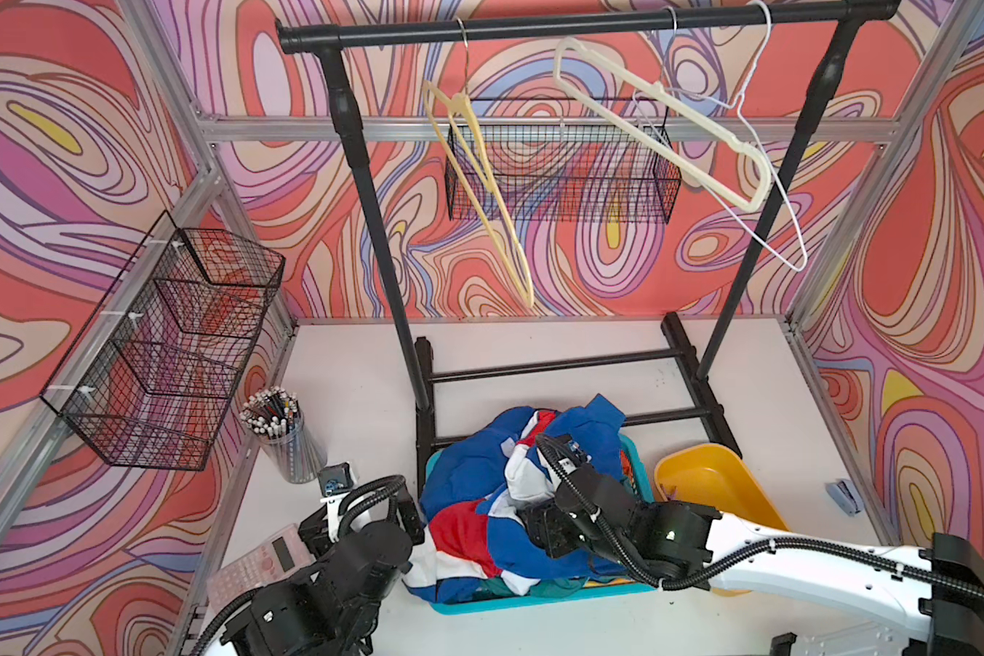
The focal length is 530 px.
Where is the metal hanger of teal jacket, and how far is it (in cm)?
(678, 162), 64.6 cm
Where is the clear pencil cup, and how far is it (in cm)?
(274, 417), 83.5 cm
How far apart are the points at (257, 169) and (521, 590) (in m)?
0.862
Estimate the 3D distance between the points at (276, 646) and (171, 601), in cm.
51.0
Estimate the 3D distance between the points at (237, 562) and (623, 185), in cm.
95.3
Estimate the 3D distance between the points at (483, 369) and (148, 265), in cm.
58.9
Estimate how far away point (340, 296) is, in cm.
120.4
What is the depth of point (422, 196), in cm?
103.3
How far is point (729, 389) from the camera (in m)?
1.090
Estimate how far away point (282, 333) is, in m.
1.251
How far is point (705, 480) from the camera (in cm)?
97.3
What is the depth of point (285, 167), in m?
0.974
